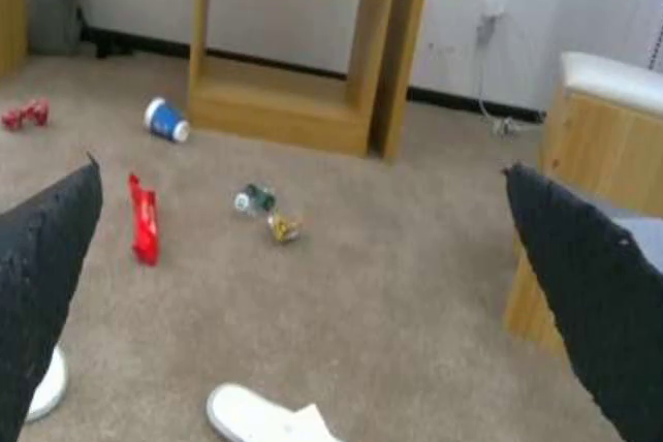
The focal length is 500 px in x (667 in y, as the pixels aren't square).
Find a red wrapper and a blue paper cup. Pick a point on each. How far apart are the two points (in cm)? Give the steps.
Red wrapper: pixel (145, 218), depth ≈ 108.4 cm
Blue paper cup: pixel (166, 120), depth ≈ 144.7 cm
Offset across the image ≈ 19.5 cm
Depth offset = 144.7 - 108.4 = 36.3 cm
Total distance = sqrt(offset across the image^2 + depth offset^2) = sqrt(19.5^2 + 36.3^2) = 41.2 cm
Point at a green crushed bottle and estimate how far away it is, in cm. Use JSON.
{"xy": [253, 198], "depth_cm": 123.1}
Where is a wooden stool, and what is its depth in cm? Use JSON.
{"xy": [625, 164], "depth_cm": 86.6}
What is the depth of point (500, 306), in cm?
109.1
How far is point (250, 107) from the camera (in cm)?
155.1
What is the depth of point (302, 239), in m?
1.17
